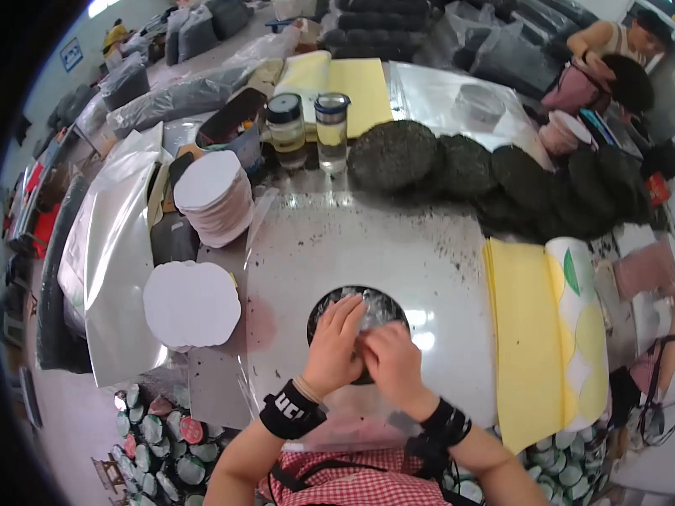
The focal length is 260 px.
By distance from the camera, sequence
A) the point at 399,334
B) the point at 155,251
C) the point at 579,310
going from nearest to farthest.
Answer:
the point at 399,334 → the point at 579,310 → the point at 155,251

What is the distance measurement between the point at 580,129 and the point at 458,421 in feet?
3.321

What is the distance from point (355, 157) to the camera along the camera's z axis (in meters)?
0.570

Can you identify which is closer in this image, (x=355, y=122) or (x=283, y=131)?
(x=283, y=131)

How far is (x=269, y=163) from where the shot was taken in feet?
2.101

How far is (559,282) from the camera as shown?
433 mm

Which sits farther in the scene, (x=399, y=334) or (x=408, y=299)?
(x=408, y=299)

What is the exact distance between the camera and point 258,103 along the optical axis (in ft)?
1.740

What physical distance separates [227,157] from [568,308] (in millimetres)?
814

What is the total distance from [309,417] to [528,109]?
49.25 inches

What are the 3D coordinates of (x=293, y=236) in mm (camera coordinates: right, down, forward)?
(-94, -35, 543)

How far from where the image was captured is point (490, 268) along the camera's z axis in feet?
1.553

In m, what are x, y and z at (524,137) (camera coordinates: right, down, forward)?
(0.616, -0.420, 0.654)

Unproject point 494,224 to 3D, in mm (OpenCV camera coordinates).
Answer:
(367, -74, 528)

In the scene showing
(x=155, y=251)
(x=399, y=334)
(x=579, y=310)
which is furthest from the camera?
(x=155, y=251)

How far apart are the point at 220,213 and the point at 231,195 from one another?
40 mm

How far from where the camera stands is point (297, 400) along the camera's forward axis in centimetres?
33.8

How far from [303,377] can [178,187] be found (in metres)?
0.430

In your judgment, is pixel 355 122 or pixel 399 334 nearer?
pixel 399 334

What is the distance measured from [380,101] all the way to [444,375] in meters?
0.758

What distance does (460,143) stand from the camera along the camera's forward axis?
0.562 metres

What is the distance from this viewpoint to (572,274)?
42.4 centimetres

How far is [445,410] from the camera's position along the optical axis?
30.5 centimetres
